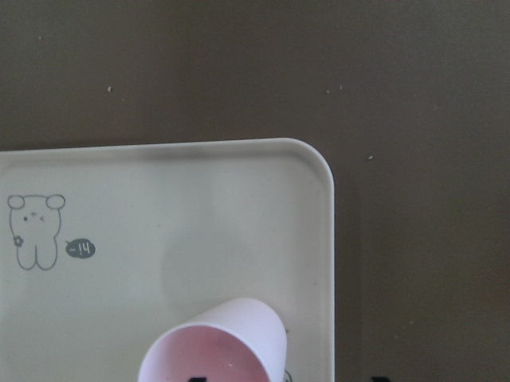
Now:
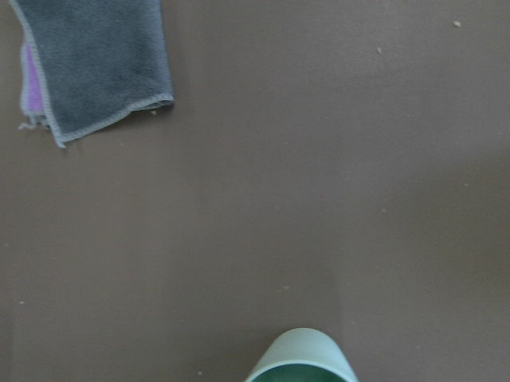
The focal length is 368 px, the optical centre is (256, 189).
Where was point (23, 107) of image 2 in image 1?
out of view
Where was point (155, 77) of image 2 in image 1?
out of view
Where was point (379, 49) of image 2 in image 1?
out of view
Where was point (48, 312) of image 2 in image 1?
[407, 167]
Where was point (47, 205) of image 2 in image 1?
[395, 31]
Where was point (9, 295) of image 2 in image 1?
[347, 152]
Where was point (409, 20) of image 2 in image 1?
out of view
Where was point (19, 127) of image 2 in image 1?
out of view
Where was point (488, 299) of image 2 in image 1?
out of view
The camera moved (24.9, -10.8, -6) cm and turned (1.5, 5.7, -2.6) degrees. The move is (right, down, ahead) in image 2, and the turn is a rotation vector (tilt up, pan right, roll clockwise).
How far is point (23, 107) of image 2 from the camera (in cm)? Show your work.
In image 1: out of view, so can't triangulate
Depth ≈ 30.7 cm
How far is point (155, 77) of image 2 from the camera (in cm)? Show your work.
In image 1: out of view, so can't triangulate
Depth ≈ 28.8 cm
